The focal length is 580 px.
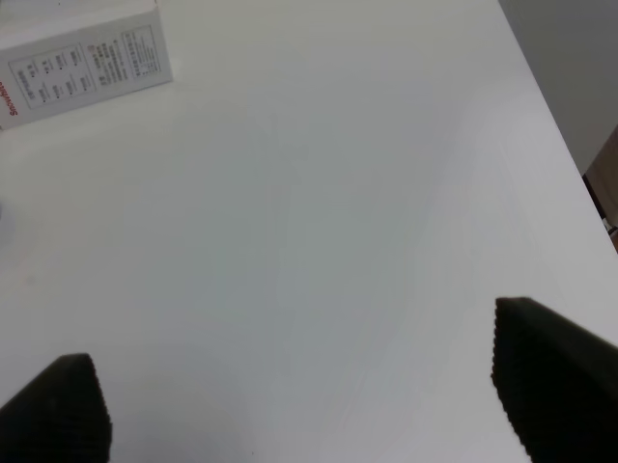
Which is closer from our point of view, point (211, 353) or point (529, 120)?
point (211, 353)

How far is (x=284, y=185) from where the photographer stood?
42.2cm

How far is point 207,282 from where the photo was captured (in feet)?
1.224

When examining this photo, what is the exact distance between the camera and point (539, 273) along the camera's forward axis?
38.0 centimetres

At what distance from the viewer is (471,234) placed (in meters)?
0.398

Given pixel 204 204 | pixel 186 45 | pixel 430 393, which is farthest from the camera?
pixel 186 45

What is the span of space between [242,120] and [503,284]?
0.233 metres

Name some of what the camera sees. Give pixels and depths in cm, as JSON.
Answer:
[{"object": "white box", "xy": [82, 62], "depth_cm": 43.2}]

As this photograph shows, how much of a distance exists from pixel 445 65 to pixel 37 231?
35.1cm

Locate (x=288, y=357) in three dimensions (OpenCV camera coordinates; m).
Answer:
(-0.011, 0.073, 0.343)

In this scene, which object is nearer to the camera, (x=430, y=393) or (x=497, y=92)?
(x=430, y=393)

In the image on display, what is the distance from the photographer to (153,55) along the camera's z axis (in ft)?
1.504

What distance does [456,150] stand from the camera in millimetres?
444

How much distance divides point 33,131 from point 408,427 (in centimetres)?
34.7

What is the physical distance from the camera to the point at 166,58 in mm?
467

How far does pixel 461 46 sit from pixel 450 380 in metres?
0.312

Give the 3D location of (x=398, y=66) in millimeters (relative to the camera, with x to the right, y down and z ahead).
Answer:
(79, -145, 502)

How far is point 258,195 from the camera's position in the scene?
41.7cm
